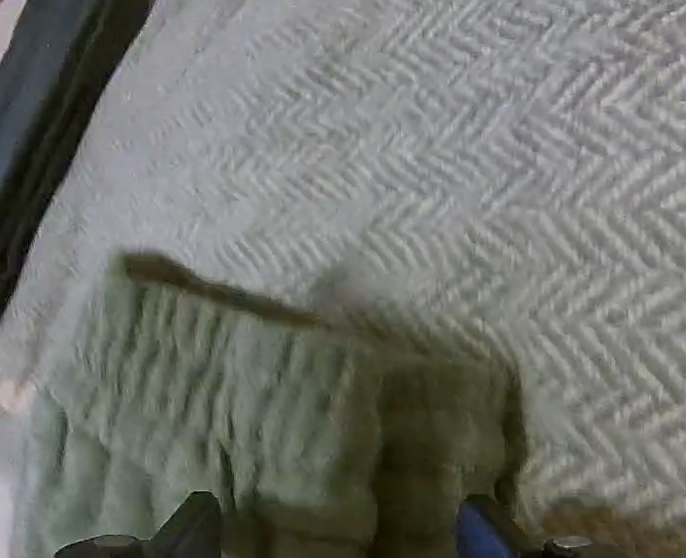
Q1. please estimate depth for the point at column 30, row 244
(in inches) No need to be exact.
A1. That's 21 in.

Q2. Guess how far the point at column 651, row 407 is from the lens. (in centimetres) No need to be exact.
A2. It's roughly 16 cm from the lens.

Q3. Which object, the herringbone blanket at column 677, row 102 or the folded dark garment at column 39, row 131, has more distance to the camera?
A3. The folded dark garment is farther.

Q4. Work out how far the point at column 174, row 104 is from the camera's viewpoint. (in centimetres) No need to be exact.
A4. Somewhere near 41 cm.

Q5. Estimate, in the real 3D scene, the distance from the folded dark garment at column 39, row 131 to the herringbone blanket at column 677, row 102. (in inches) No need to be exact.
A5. I'd say 19 in.

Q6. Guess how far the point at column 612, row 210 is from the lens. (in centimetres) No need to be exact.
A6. Approximately 18 cm.

